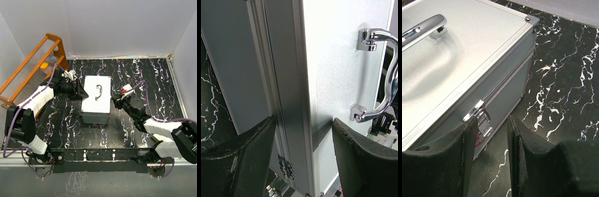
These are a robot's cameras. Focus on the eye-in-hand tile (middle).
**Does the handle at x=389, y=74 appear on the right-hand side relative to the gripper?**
yes

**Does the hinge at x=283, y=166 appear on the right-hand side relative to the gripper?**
no

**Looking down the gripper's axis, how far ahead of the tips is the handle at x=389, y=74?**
approximately 0.039 m

